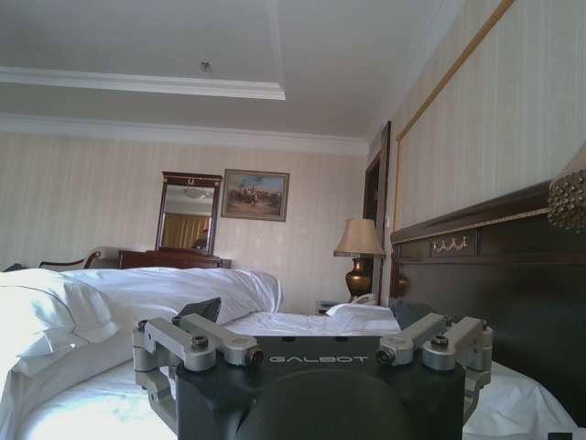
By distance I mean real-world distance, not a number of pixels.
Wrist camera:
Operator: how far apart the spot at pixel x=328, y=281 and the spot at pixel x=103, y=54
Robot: 3.23 meters
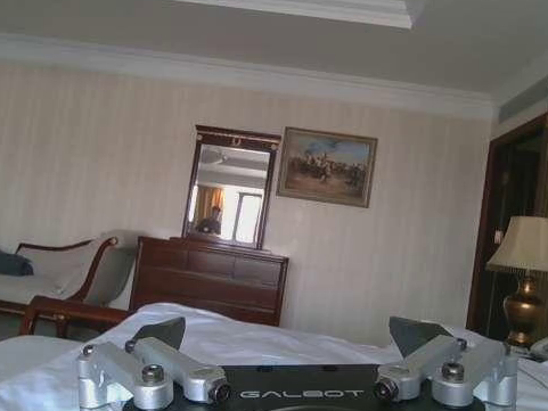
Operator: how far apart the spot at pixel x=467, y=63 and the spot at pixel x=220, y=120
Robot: 1.99 meters
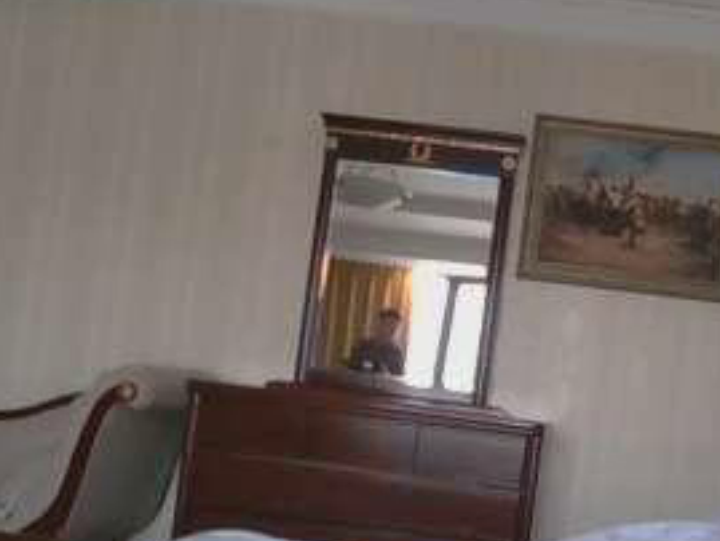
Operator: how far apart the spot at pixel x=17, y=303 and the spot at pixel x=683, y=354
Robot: 2.44 meters
